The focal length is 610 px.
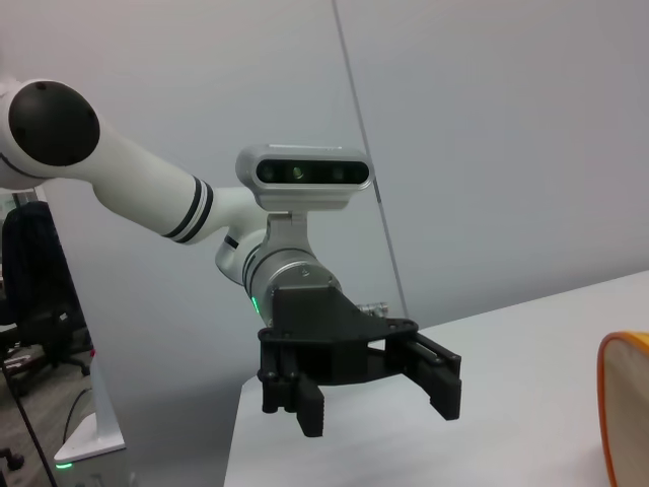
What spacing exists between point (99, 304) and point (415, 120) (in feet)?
1.53

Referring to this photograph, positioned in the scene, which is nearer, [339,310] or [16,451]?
[339,310]

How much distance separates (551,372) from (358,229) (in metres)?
0.31

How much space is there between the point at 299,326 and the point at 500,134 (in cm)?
55.0

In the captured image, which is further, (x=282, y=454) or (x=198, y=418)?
(x=198, y=418)

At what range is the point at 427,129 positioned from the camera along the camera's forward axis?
2.631 feet

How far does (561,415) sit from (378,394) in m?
0.19

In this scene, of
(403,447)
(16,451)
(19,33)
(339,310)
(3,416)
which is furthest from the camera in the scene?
(3,416)

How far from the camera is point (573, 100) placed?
82.0cm

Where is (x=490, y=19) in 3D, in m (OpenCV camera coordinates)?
(0.202, -0.287, 0.789)

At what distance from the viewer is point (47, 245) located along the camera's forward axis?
3.21 meters

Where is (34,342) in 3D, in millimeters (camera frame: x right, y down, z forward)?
(-1561, 514, 3267)

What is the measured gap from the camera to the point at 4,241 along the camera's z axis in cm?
315.1

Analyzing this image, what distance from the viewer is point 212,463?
2.729ft

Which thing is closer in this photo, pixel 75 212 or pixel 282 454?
pixel 282 454

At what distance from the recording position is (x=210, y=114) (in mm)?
765

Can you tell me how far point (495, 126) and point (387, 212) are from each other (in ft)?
0.59

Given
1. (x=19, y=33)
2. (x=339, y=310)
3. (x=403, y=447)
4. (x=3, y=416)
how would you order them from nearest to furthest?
(x=339, y=310) < (x=403, y=447) < (x=19, y=33) < (x=3, y=416)

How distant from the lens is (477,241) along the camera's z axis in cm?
83.5

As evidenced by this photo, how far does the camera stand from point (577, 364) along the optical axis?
0.61 metres

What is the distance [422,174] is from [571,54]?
0.25 metres

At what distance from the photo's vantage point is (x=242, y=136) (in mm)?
774

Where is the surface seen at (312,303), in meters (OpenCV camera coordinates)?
(-0.012, 0.038, 0.395)
